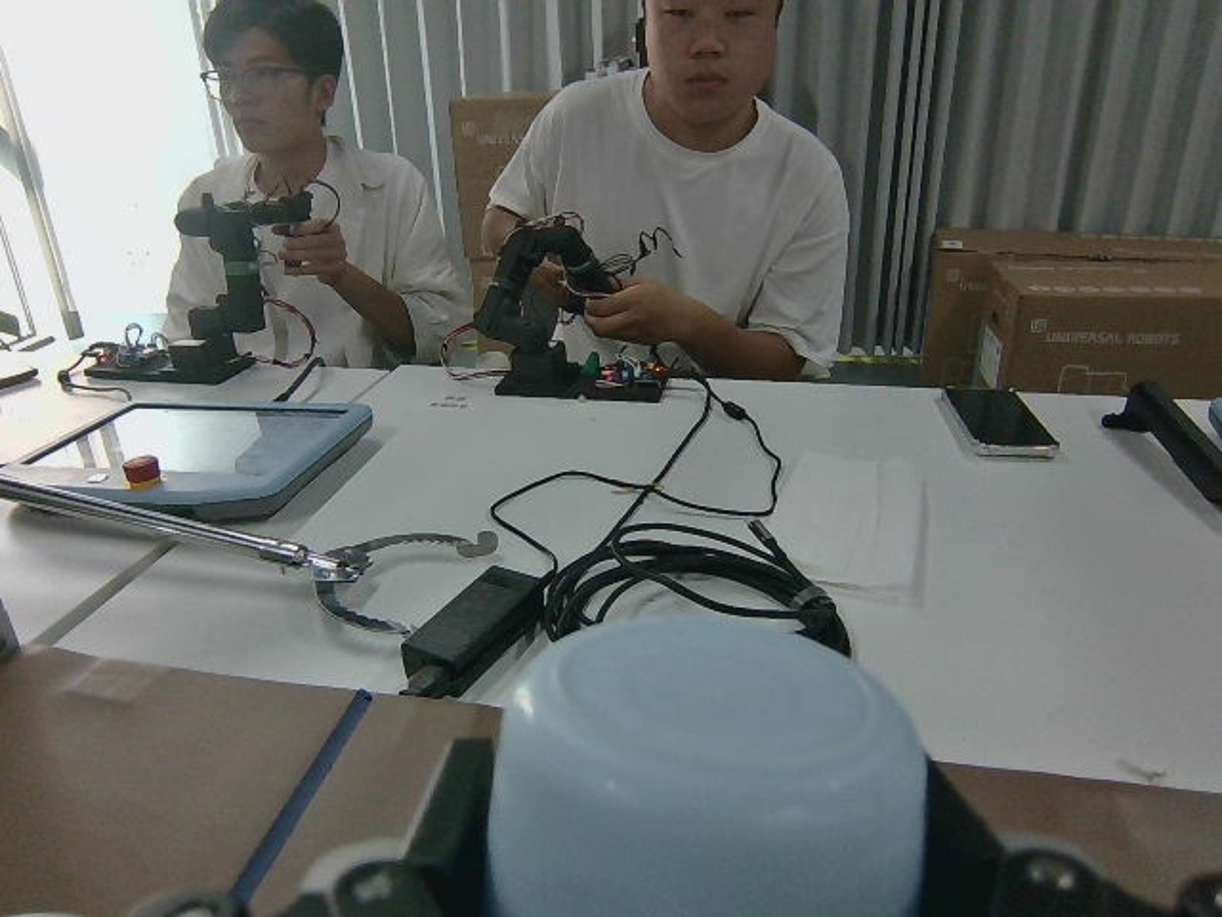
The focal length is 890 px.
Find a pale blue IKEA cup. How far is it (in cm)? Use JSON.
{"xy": [697, 765], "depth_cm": 10.9}
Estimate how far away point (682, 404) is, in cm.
101.1
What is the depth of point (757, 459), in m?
0.878
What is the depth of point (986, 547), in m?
0.718
